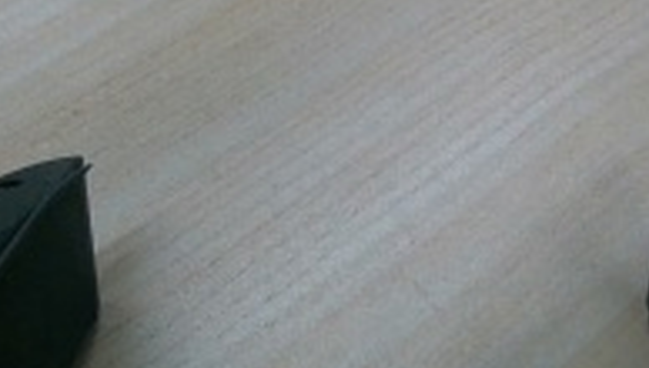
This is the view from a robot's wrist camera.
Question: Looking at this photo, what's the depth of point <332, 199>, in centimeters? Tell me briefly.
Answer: Point <332, 199> has a depth from the camera of 11.2 cm.

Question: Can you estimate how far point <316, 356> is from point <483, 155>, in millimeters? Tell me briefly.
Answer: distance from point <483, 155> to point <316, 356> is roughly 41 mm

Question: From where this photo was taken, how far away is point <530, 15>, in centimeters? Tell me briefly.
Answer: Point <530, 15> sits 12.8 cm from the camera.

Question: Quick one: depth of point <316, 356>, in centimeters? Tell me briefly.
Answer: Measured from the camera, point <316, 356> is 10.1 cm away.

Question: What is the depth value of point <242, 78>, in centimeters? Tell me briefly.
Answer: From the viewpoint of this photo, point <242, 78> is 12.1 cm away.

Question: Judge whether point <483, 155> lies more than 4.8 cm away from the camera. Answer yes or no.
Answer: yes

